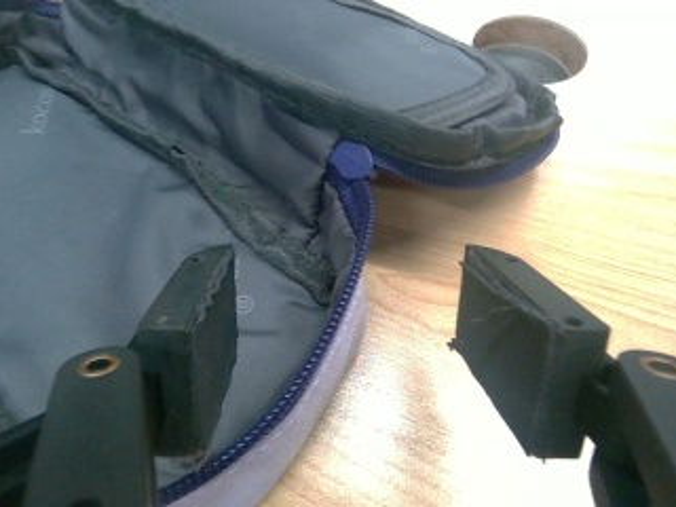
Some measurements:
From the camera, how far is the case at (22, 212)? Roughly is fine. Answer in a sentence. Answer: The case at (22, 212) sits about 16cm away.
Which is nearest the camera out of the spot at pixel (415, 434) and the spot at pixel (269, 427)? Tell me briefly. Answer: The spot at pixel (269, 427), by the look of it.
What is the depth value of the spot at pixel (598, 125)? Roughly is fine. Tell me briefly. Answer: Looks like 19cm.
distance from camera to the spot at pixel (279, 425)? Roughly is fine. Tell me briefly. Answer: Depth: 9cm.
